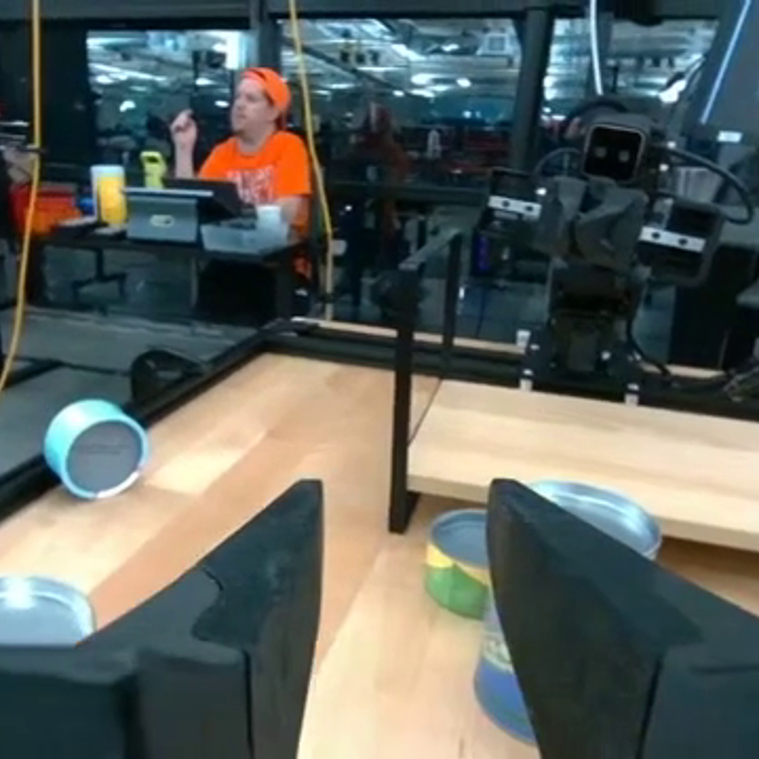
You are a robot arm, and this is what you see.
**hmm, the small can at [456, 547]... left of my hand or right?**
right

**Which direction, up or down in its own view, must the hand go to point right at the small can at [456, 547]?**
down

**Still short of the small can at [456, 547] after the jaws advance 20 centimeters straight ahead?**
Yes

